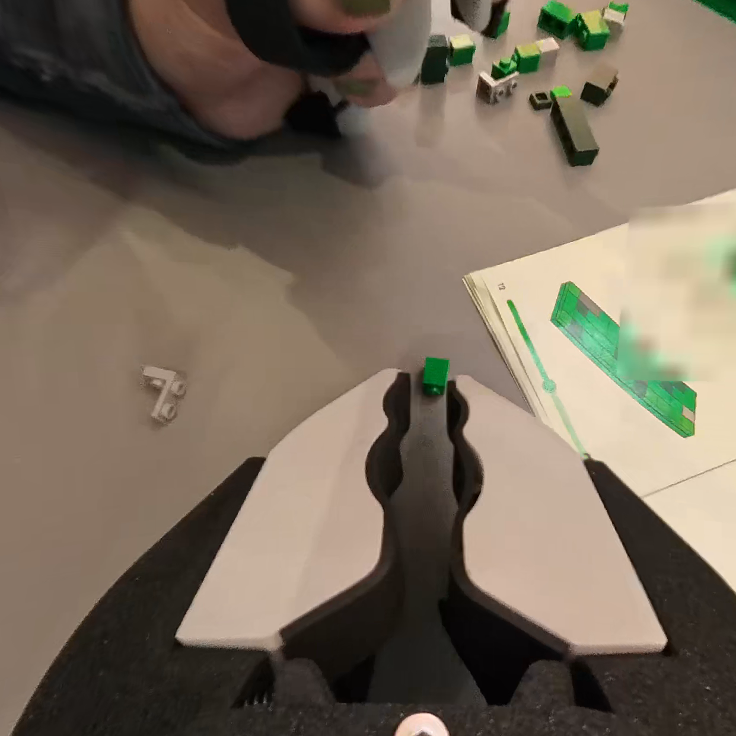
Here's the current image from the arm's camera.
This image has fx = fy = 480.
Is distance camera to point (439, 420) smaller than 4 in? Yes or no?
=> no
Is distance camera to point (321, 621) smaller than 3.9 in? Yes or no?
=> yes
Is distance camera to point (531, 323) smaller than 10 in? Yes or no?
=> yes
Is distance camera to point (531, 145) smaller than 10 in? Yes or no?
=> yes
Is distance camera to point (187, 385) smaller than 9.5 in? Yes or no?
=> yes
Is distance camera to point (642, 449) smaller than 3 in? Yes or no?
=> no
